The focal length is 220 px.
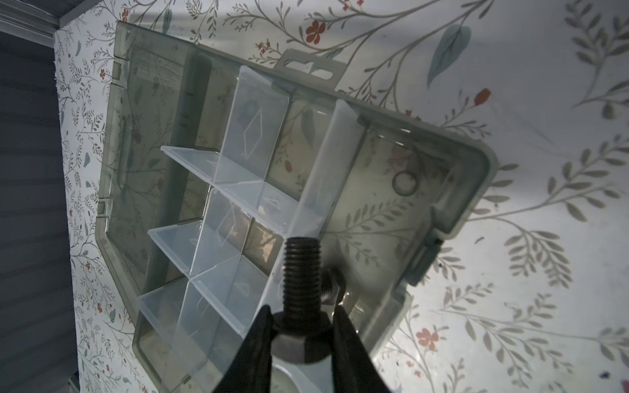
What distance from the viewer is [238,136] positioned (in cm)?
14.7

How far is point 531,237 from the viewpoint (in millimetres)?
117

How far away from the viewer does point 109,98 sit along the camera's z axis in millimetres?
297

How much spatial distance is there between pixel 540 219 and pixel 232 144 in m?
0.179

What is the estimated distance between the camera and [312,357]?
0.077 meters

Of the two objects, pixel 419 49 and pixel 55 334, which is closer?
pixel 419 49

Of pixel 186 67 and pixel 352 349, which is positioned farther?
pixel 186 67

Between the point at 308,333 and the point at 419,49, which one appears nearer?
the point at 308,333

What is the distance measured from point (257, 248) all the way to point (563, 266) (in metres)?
0.200

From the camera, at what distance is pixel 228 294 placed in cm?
16.6

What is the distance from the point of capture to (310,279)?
85 millimetres

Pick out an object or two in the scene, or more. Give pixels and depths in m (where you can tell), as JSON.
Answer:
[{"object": "black screw", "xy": [302, 272], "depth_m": 0.085}, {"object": "grey-green organiser box", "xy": [477, 190]}]

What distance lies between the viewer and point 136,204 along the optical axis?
0.307 meters

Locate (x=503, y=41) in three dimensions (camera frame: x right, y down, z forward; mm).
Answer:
(106, -74, 116)

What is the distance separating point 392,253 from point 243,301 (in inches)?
4.44

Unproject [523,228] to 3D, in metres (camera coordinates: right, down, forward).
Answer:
(0.119, 0.019, 0.118)

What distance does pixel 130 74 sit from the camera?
0.940 feet

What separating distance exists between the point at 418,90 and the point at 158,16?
0.294 metres
